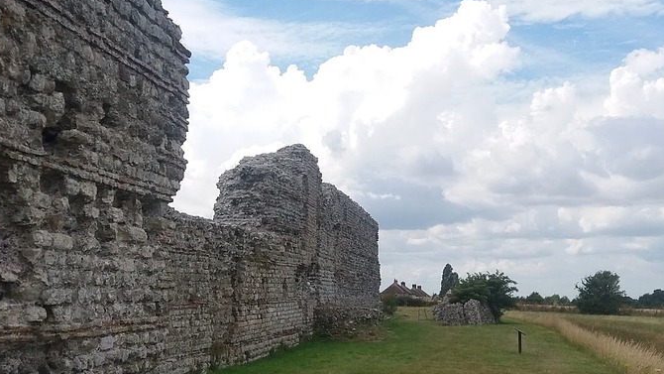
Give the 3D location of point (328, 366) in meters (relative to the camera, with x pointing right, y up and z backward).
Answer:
(-0.06, -3.70, -16.07)

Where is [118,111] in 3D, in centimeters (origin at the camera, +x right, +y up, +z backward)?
(-198, 70, -725)

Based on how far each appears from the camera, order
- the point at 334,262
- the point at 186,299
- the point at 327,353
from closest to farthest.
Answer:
the point at 186,299, the point at 327,353, the point at 334,262

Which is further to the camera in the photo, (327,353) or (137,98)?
(327,353)

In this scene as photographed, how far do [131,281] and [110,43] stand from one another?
2.21m

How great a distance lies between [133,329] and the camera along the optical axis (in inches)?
287

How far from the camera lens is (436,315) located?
38783 millimetres

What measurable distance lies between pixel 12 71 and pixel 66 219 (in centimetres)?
131

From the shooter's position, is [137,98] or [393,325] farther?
[393,325]

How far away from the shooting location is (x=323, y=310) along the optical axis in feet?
75.4

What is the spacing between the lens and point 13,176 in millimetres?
5662

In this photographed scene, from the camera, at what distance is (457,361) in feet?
58.3

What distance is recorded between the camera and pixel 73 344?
20.7 ft

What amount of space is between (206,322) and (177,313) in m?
1.38

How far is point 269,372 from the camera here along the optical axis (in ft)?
48.0

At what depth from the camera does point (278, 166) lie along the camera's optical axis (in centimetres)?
2058

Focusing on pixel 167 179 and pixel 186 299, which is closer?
pixel 167 179

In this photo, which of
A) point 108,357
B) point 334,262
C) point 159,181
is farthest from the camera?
point 334,262

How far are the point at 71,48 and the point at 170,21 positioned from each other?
2.08 meters

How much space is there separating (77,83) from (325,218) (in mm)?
18448

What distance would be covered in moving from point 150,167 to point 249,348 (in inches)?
374

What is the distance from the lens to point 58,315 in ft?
20.1

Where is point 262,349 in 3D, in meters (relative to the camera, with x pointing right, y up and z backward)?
(-1.54, -3.62, -17.42)
